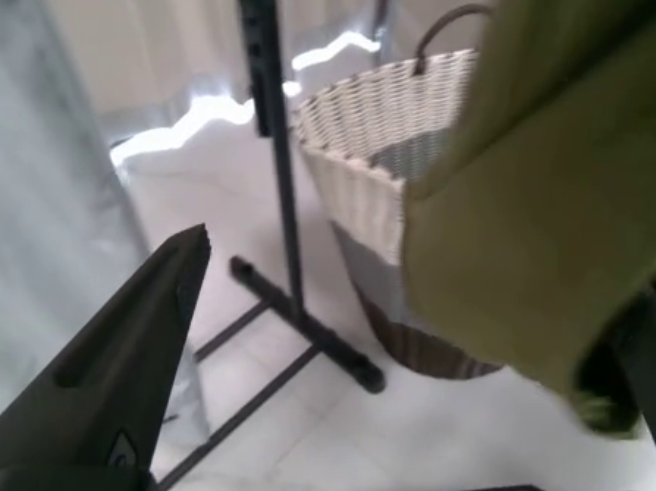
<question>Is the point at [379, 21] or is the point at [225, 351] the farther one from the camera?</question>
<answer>point at [379, 21]</answer>
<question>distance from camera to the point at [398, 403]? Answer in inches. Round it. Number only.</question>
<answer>31</answer>
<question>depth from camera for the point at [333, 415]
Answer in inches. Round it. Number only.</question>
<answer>30</answer>
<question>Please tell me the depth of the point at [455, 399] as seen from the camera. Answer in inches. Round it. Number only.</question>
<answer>31</answer>
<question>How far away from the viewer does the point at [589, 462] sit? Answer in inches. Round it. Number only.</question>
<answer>28</answer>
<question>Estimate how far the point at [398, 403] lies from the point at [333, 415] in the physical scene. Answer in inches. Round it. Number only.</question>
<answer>4</answer>
